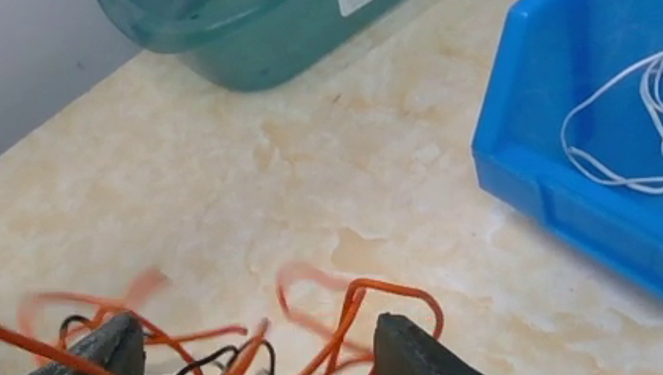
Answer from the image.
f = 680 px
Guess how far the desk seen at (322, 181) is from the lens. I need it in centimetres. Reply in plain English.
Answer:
The camera is 43.5 centimeters from the desk seen at (322, 181).
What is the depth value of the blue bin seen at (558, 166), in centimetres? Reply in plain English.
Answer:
The camera is 31.6 centimeters from the blue bin seen at (558, 166).
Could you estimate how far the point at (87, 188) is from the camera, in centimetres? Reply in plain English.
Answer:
The point at (87, 188) sits about 50.5 centimeters away.
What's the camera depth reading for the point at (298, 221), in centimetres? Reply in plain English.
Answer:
It's 41.8 centimeters away.
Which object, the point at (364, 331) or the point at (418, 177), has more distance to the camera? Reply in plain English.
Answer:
The point at (418, 177), it's more distant.
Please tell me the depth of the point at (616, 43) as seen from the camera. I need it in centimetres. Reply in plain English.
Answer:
Its depth is about 35.4 centimeters.
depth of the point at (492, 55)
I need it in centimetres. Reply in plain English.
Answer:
46.2 centimeters from the camera.
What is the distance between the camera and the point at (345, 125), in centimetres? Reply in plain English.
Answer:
Looks like 46.2 centimeters.
